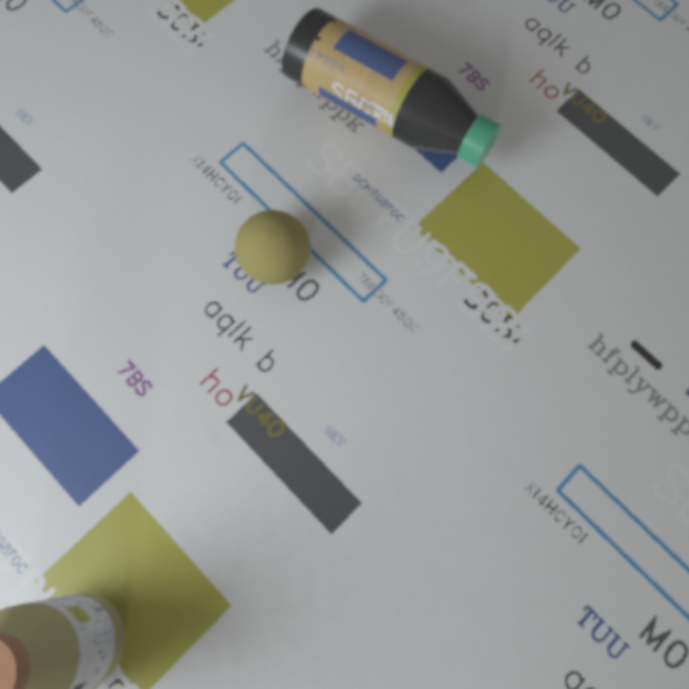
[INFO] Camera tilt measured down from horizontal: 77°
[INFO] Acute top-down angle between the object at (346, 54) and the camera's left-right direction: 33°
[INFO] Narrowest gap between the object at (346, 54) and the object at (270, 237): 7.6 cm
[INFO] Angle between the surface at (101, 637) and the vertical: 0°
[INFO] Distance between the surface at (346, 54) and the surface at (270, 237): 12.0 cm
